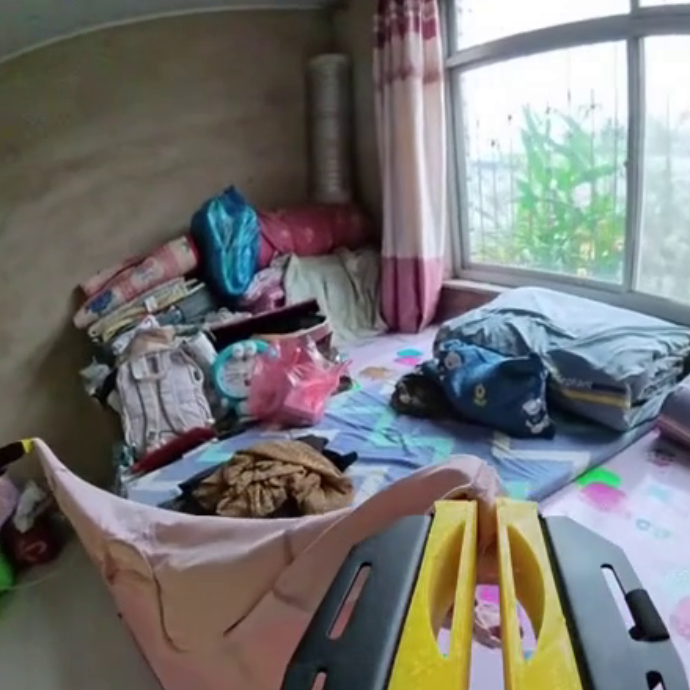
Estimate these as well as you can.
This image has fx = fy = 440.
What's the distance to pixel (x=459, y=148) from the camera position (centimetres)? approximately 317 centimeters
Find the distance between pixel (x=117, y=363) and the camera. [centimetres] approximately 248 centimeters
Could you figure out which of pixel (x=156, y=332) and pixel (x=403, y=338) is farther away? pixel (x=403, y=338)
What distance separates pixel (x=423, y=244) from the camera (centimetres)? approximately 310 centimeters
Which one is less deep in the scene, pixel (x=464, y=363) or pixel (x=294, y=132)? pixel (x=464, y=363)
